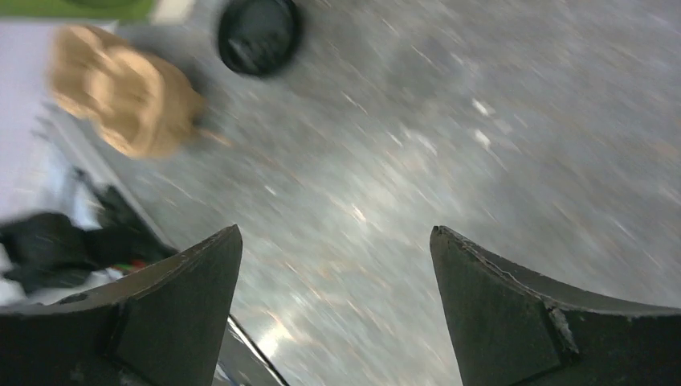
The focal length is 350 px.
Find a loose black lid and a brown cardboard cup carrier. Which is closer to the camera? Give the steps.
Loose black lid: at (258, 34), depth ≈ 35.8 cm
Brown cardboard cup carrier: at (124, 92), depth ≈ 39.9 cm
Comparison: 35.8 < 39.9
Answer: loose black lid
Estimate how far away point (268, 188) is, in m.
0.387
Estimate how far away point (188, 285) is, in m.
0.097
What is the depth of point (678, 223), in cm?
23.1
